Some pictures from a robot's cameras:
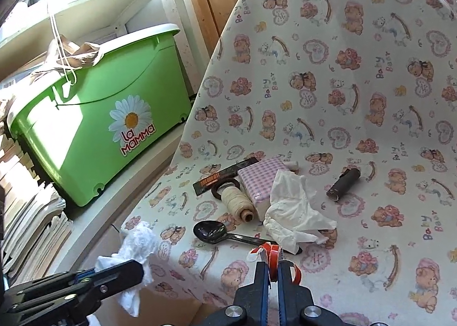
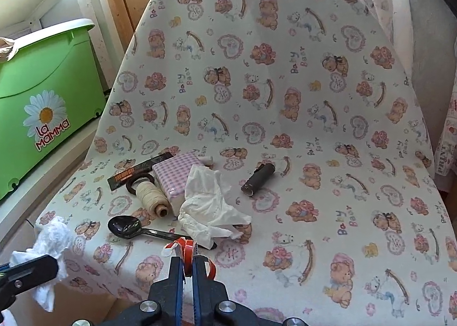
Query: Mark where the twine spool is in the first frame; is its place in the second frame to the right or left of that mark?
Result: Left
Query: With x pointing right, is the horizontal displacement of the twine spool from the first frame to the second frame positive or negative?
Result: Negative
